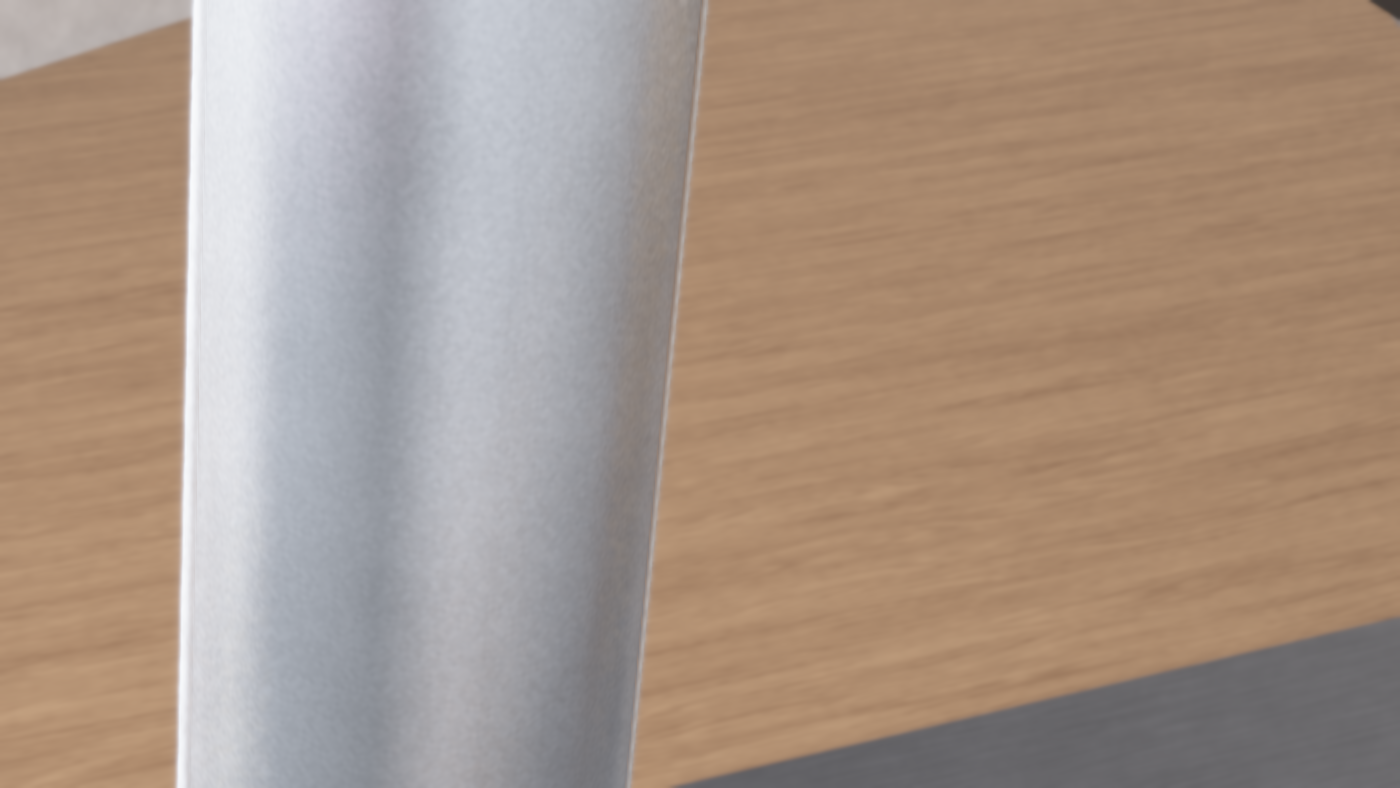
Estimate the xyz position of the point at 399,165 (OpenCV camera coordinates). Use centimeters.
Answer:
(-2.6, -2.0, 17.7)

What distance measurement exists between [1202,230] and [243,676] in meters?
2.75

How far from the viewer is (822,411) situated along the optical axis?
2395 millimetres

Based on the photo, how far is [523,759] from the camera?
7.89 inches

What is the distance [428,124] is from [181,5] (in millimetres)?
3881

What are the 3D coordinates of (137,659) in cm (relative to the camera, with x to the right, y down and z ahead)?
(-54.6, 25.8, 198.2)

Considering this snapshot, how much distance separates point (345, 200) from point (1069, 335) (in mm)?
2427

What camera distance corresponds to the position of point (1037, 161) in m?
3.09

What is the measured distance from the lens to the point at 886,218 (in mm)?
2910

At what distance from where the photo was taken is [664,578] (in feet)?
6.83

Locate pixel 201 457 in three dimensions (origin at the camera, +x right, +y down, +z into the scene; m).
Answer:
(-0.048, 0.006, 0.197)

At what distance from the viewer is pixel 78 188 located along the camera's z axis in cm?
310.9

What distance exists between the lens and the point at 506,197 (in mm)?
180

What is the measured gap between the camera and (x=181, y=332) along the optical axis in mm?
2641

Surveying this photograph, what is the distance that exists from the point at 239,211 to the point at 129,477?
2.21 meters

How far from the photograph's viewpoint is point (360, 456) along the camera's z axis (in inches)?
7.33

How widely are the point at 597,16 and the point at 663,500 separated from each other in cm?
205.0

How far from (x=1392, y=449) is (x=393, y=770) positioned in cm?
222.8
